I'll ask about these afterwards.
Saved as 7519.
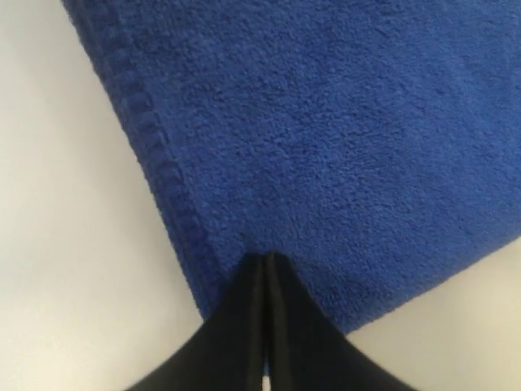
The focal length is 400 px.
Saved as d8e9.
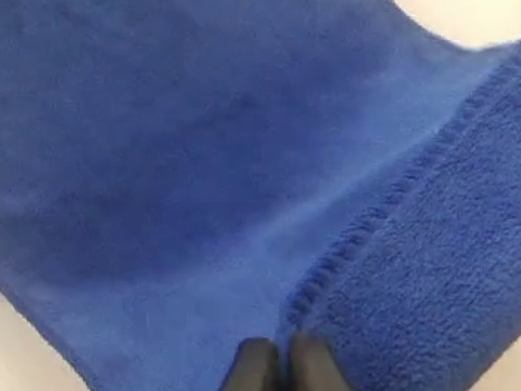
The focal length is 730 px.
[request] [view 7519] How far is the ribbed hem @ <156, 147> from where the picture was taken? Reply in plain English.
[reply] Estimated at 0.108 m.
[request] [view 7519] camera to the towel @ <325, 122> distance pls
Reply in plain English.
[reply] It's about 0.127 m away.
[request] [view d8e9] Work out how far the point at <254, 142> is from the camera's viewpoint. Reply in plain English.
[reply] About 0.387 m from the camera.
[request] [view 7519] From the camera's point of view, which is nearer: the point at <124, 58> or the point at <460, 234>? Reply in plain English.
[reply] The point at <124, 58> is closer.
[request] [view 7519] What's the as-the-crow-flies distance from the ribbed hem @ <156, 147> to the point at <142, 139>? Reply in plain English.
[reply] roughly 0.004 m
